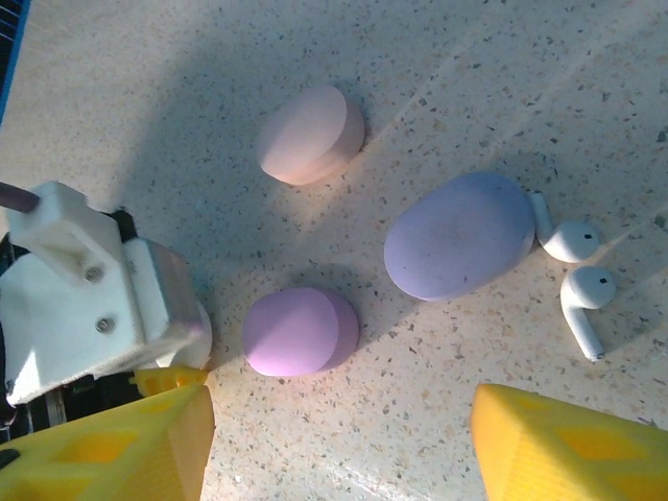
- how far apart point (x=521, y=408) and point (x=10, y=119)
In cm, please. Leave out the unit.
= 67.6
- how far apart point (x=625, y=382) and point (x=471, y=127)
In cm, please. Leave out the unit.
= 11.8
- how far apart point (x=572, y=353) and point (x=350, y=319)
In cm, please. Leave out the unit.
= 9.0
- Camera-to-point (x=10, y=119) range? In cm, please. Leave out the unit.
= 52.8
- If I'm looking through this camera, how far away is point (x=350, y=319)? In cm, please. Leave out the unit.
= 19.0
